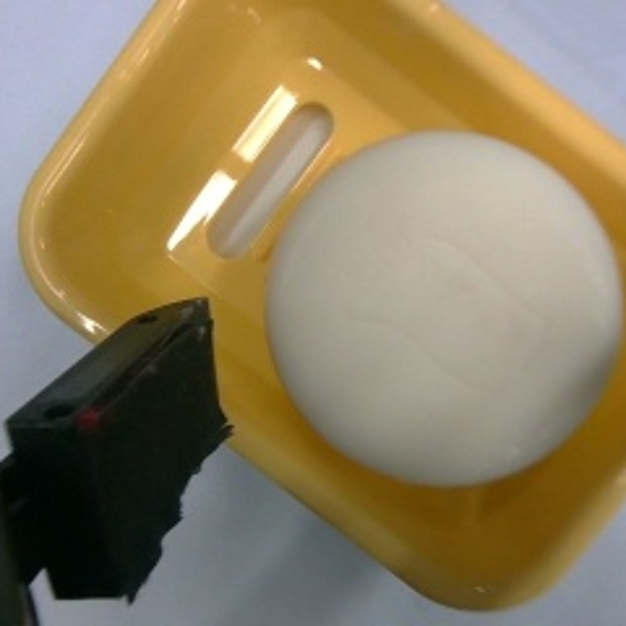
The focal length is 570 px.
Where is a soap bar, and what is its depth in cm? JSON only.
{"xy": [442, 306], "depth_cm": 10.3}
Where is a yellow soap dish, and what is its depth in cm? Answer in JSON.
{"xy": [340, 74], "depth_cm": 13.9}
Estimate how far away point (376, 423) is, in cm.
10.4
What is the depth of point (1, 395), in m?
0.15
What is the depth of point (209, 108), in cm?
13.2
